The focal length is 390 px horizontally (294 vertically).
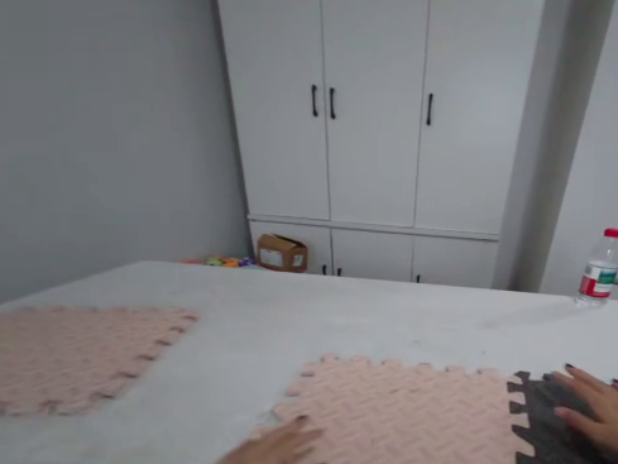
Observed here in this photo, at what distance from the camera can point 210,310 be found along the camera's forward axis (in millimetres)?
818

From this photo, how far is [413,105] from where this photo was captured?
1503 mm

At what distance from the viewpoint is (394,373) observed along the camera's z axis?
0.522 metres

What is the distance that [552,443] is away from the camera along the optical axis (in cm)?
33.7

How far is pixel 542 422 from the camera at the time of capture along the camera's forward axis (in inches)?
14.66

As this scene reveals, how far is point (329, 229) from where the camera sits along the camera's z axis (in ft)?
5.990

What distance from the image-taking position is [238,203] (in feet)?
6.704

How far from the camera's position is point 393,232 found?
68.04 inches

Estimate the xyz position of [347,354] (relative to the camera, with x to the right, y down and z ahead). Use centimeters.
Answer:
(5.4, 24.9, 59.9)

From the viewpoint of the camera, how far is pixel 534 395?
0.426 m

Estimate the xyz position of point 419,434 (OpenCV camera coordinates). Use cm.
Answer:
(11.3, 29.4, 38.8)

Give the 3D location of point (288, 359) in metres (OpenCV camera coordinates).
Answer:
(-0.032, 0.247, 0.591)
